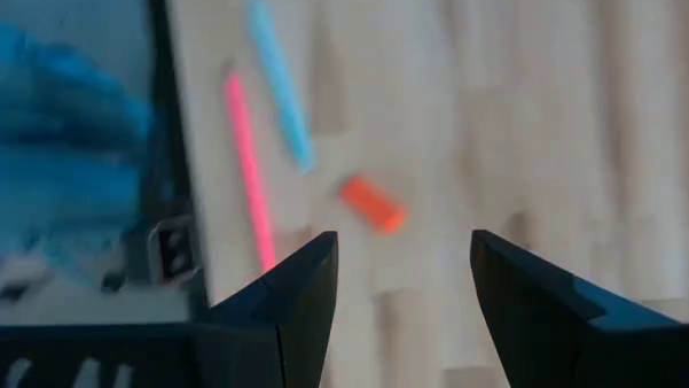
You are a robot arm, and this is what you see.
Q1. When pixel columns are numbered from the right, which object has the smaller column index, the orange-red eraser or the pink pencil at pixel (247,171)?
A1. the orange-red eraser

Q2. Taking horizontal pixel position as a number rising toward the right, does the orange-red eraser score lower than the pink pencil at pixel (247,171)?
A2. no

